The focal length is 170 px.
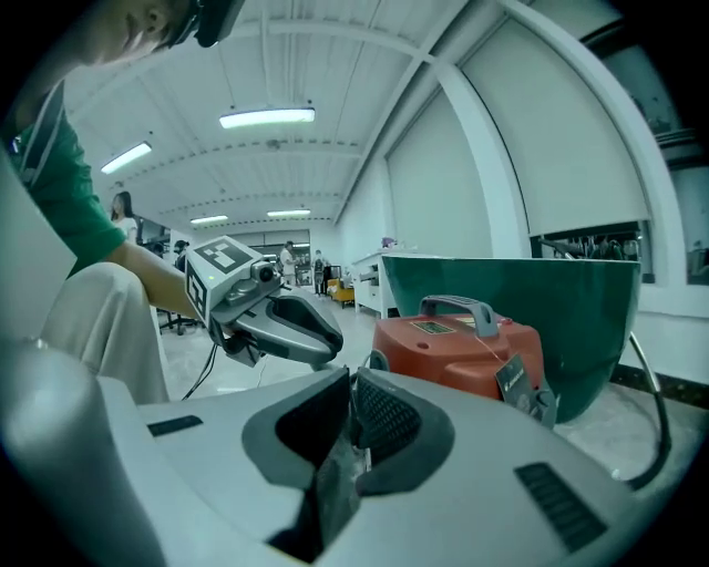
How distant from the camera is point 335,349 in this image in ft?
0.509

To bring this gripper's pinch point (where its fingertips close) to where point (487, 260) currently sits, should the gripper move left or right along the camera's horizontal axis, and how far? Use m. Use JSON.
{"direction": "right", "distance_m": 0.404}

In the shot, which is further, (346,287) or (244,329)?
(346,287)

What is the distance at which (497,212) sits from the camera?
32.61 inches

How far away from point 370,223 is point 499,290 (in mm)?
2747

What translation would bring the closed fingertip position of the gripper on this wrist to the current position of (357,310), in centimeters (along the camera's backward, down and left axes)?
(-236.2, 31.9, -7.5)

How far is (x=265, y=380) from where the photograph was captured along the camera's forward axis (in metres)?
0.759

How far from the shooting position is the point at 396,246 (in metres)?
1.948

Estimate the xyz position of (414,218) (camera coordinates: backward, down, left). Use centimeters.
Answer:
(-193.0, -83.6, -77.4)

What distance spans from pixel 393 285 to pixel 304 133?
283.3 cm

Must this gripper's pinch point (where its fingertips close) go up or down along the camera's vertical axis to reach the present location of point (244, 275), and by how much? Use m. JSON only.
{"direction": "up", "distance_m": 0.065}

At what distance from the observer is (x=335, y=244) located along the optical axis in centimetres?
517.1

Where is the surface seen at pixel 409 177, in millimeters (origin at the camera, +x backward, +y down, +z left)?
(-1908, -1417, -742)

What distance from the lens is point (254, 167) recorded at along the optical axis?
260.4 cm

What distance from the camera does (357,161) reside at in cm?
288.0

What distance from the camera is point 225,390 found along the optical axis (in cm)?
63.0

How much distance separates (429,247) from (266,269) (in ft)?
6.164

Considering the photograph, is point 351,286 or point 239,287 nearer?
point 239,287

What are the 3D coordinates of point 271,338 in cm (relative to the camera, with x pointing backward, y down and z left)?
(-14.6, 5.0, 7.6)

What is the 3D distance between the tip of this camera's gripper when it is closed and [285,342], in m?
0.068

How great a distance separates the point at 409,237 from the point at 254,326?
87.62 inches

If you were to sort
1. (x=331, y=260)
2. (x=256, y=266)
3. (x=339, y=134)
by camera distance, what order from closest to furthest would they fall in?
(x=256, y=266)
(x=339, y=134)
(x=331, y=260)

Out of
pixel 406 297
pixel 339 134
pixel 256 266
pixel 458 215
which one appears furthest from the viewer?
pixel 339 134

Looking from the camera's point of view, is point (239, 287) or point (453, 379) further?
point (239, 287)

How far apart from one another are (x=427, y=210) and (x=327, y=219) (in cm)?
398.7

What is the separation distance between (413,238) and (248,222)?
517.2 centimetres

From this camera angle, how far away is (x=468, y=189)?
3.788ft
